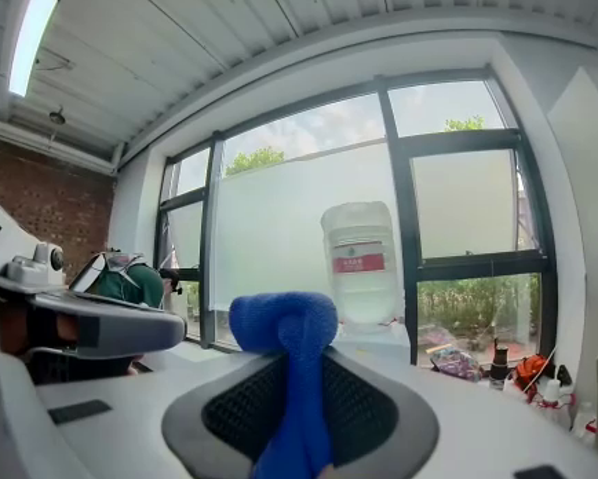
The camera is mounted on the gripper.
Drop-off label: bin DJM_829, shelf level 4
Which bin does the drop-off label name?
Bin DJM_829
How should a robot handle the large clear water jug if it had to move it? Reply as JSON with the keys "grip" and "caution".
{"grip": "hold firmly with support on both sides", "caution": "it may be heavy, so move slowly and keep it from tipping"}
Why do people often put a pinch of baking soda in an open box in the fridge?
To absorb odors
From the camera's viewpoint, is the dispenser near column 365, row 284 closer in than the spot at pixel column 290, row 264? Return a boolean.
True
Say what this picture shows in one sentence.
A wide-angle view from a gripper shows a blue cloth in front of the camera, with a large clear water jug, big dark-framed windows and a brick wall beyond it.
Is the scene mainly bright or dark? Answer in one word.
Bright
